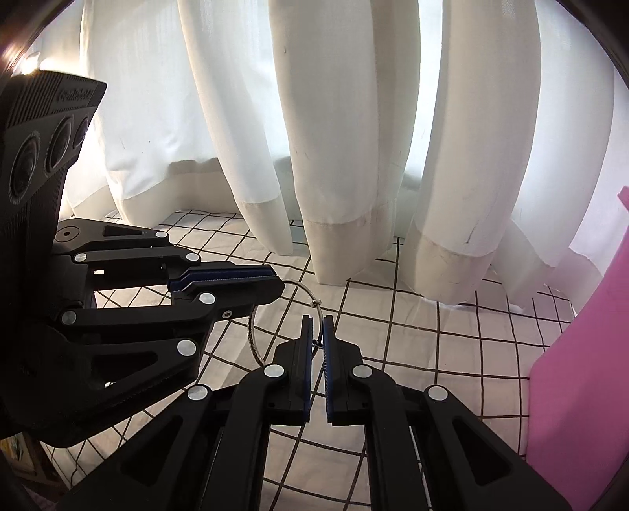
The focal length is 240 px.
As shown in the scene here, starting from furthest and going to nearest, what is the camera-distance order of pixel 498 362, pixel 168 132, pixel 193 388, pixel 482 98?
pixel 168 132 > pixel 498 362 > pixel 482 98 > pixel 193 388

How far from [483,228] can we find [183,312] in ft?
0.627

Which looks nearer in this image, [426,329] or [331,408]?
[331,408]

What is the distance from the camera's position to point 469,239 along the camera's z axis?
156 millimetres

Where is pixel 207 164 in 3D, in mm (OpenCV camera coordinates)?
(-154, -147, 296)

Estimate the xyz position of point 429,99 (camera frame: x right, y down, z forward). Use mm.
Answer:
(105, -157, 168)

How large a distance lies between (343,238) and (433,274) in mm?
86

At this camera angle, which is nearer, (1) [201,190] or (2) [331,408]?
(2) [331,408]

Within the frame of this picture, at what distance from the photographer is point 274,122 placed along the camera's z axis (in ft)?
0.757

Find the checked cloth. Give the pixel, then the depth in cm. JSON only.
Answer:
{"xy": [433, 354], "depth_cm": 18.2}

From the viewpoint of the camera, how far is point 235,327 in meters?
0.208

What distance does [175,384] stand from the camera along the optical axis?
6.8cm

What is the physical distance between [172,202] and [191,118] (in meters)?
0.149

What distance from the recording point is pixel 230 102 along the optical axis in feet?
0.506

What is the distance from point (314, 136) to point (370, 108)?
45mm

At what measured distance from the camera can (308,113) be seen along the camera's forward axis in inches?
5.39

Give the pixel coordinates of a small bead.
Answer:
(315, 304)

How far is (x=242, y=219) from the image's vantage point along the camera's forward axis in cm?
32.8

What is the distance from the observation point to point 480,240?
0.154 meters
